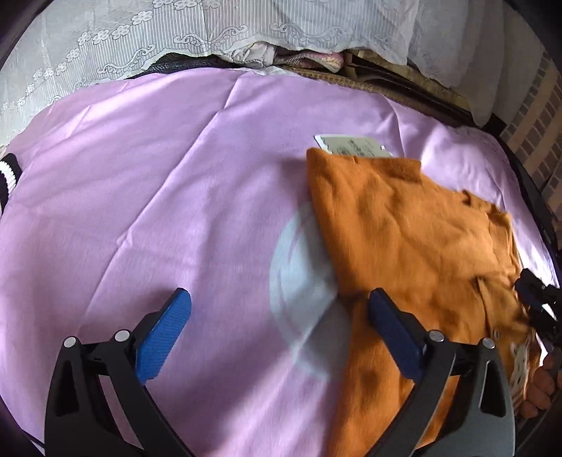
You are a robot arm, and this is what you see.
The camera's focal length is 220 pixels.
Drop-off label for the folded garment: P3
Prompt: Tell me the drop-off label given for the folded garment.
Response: The folded garment's drop-off label is P3.

Prompt: between the pale printed paper tag at <355, 146> and point <116, 156> which is further from camera
Response: The pale printed paper tag at <355, 146>.

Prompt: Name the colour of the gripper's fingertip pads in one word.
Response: Blue

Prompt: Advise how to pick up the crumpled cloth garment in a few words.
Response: Pinch a raised fold gently

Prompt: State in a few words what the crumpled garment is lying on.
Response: On the shiny bedspread

Prompt: Give the depth of the pink satin bedspread at <158, 197> relative to the camera.
Response: Approximately 15.2 cm.

Prompt: Find the depth of point <189, 199>.
Response: Approximately 15.6 cm.

Prompt: So how far away from us is point <460, 249> in this picture?
Response: Approximately 13.4 cm.

